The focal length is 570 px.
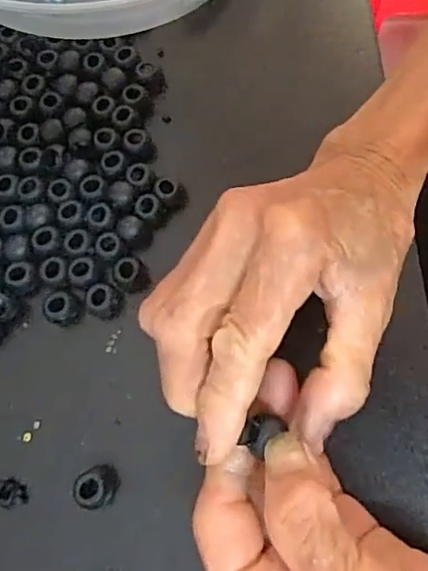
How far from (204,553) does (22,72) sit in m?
0.248

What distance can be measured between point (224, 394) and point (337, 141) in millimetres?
127

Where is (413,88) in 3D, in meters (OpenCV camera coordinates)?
(0.096, -0.094, 0.252)

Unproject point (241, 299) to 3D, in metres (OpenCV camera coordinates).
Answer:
(0.010, 0.003, 0.201)

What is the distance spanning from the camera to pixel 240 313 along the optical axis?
0.650 feet

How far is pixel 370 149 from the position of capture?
0.785ft

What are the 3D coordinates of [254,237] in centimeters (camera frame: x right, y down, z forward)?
(1.5, -1.8, 20.4)

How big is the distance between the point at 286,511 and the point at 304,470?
0.046 feet

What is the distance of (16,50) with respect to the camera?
1.016 feet

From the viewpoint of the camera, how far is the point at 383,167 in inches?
9.19

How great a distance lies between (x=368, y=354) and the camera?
0.216 m

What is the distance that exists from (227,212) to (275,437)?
7.9 cm

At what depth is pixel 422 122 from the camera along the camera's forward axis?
9.47 inches

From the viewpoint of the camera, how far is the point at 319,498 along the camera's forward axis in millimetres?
191

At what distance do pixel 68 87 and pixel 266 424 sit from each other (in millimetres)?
202

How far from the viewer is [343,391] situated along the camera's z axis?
211 mm

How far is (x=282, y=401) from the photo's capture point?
227 millimetres
